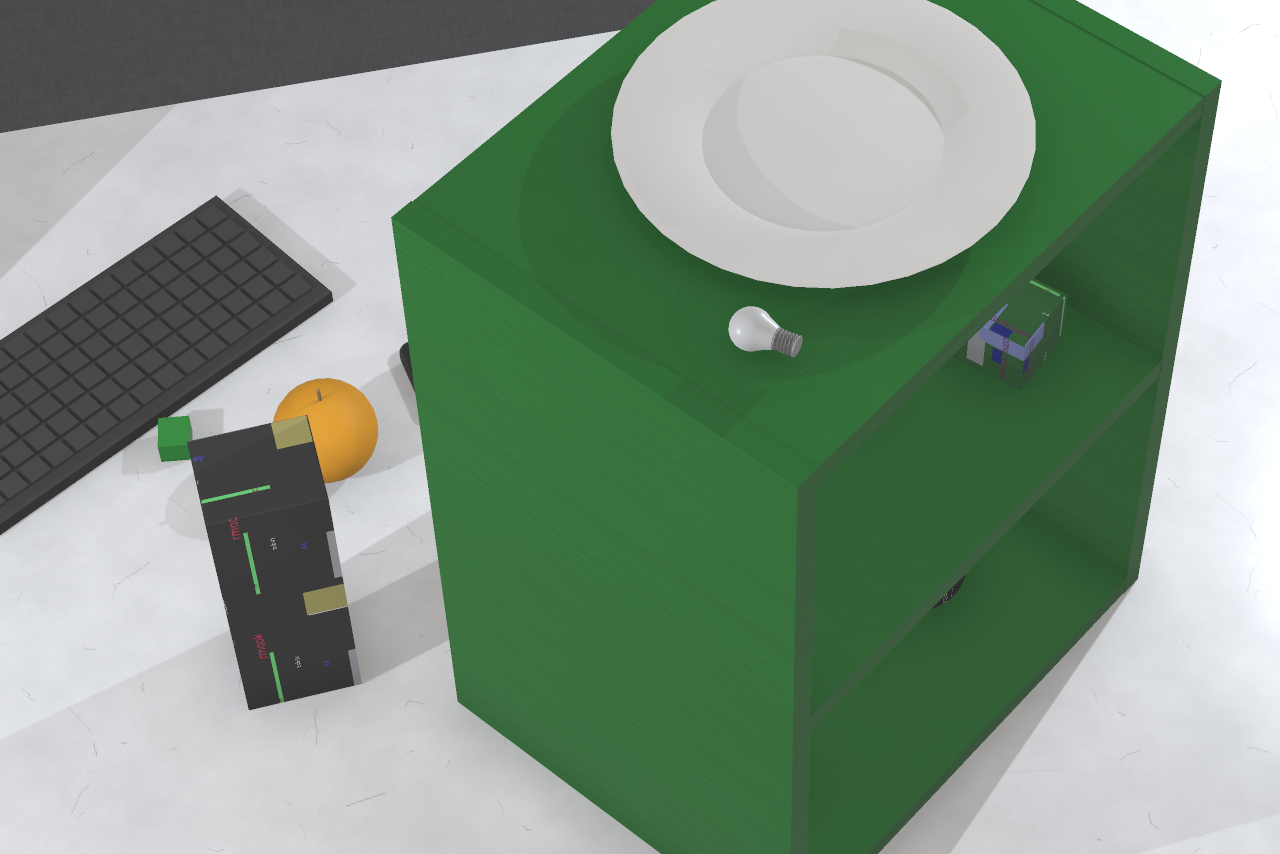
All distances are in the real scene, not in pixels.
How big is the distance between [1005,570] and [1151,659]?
0.109 metres

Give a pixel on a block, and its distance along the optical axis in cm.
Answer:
(174, 438), 208.5 cm

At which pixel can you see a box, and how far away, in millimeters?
(276,560), 1855 millimeters

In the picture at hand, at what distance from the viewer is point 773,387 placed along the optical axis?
5.019 ft

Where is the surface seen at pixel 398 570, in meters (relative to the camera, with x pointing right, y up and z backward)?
(-0.159, -0.095, -2.033)

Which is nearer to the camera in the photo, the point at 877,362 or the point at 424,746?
the point at 877,362

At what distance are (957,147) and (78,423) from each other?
74.2 centimetres

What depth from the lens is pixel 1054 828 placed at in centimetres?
189.8

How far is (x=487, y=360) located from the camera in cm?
163.4

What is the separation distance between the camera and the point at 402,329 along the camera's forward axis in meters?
2.162

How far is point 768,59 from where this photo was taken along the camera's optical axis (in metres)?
1.664

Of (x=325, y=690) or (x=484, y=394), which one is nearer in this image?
(x=484, y=394)

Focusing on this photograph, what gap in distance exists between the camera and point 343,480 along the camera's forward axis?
6.827 feet

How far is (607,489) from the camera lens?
1.632m

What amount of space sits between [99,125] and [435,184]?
2.428 feet

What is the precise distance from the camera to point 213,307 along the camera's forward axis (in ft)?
7.077

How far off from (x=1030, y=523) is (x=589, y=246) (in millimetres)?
539

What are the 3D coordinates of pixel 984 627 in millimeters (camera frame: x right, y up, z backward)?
(220, -128, -1973)

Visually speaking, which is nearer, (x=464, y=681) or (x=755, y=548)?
(x=755, y=548)
